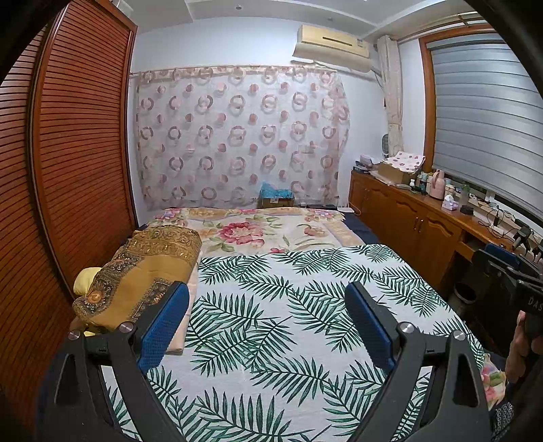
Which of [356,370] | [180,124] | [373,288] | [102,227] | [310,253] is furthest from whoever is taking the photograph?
[180,124]

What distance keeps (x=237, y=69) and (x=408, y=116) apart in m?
1.780

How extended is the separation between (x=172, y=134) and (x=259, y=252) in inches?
62.00

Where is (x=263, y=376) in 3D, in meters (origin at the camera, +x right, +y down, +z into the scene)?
(-0.004, 0.208, 0.242)

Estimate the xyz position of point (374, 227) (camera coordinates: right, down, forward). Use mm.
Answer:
(1043, -6, 1839)

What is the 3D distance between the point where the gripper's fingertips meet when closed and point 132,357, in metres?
0.092

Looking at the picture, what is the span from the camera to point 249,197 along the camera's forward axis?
2173mm

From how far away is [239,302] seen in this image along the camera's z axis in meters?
0.374

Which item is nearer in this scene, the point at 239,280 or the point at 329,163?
the point at 239,280

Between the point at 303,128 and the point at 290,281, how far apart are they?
1900 millimetres

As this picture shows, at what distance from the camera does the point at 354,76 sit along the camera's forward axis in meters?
1.703

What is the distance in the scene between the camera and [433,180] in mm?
1267

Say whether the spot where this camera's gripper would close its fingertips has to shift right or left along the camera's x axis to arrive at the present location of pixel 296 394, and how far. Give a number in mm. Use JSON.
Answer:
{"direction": "right", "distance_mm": 41}

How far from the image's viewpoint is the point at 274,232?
1237 mm

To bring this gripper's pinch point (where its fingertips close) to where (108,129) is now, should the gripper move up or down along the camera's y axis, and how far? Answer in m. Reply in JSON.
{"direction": "up", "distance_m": 0.549}

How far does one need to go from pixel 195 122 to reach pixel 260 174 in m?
0.859

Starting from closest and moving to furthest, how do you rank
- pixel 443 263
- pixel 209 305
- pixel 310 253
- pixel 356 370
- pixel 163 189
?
1. pixel 356 370
2. pixel 209 305
3. pixel 310 253
4. pixel 443 263
5. pixel 163 189

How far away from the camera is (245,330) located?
1.038 ft

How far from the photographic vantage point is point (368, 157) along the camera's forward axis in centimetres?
191.1

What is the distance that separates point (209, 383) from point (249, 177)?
6.591 feet

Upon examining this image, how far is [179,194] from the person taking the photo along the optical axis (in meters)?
2.047

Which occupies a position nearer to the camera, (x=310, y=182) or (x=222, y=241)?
(x=222, y=241)

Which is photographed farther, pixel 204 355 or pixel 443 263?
pixel 443 263

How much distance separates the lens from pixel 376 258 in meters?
0.520

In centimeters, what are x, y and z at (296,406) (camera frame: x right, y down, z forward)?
(3.9, 23.1, 19.8)

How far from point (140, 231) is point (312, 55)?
217.0 centimetres

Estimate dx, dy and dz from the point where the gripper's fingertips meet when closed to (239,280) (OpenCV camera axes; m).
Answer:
(-0.056, 0.074, 0.300)
